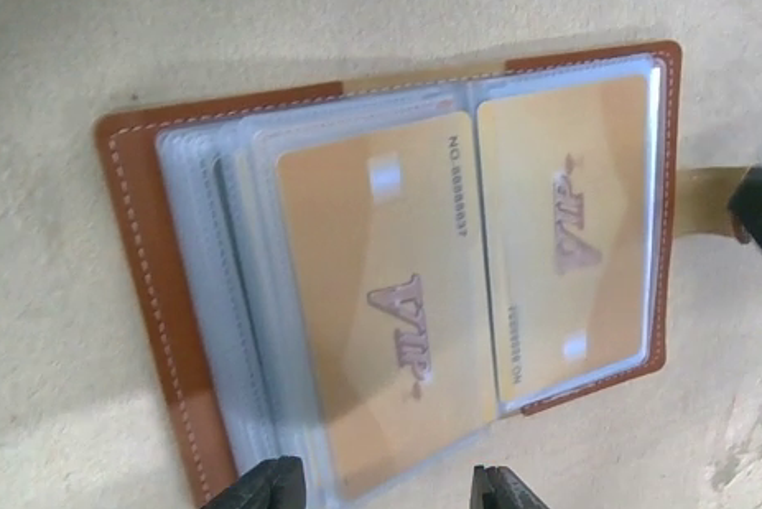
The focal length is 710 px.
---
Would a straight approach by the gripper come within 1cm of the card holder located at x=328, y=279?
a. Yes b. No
b. No
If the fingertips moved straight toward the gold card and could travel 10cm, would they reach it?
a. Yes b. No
a. Yes
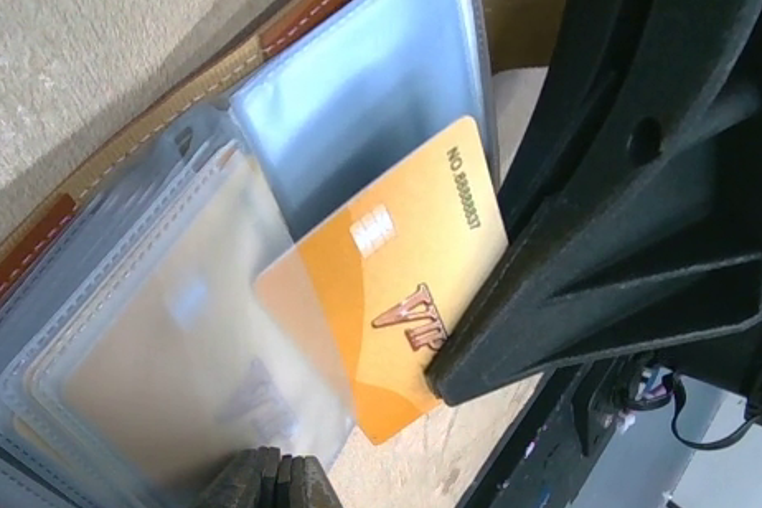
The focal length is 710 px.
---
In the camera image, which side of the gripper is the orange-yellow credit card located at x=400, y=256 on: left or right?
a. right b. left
a. right
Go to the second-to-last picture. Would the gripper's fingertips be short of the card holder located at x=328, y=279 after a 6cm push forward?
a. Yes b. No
b. No
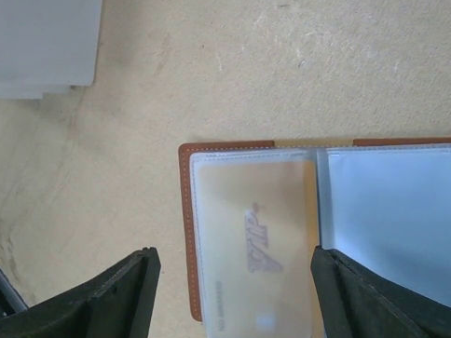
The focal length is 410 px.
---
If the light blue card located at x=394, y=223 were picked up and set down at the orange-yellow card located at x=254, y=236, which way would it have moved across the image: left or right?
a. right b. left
b. left
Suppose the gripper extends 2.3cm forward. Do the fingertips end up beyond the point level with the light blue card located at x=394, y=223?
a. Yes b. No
a. Yes
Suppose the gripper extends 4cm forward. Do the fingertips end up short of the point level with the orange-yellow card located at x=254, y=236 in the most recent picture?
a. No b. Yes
a. No
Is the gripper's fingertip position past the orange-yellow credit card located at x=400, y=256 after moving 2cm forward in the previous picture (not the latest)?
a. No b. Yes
a. No
